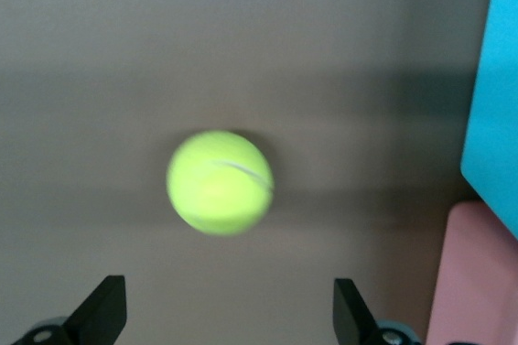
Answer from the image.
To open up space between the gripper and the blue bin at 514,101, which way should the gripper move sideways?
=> Left
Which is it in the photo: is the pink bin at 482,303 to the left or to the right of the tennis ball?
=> Right
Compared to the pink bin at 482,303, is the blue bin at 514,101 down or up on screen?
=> Up
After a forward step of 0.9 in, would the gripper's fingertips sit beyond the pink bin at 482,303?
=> No
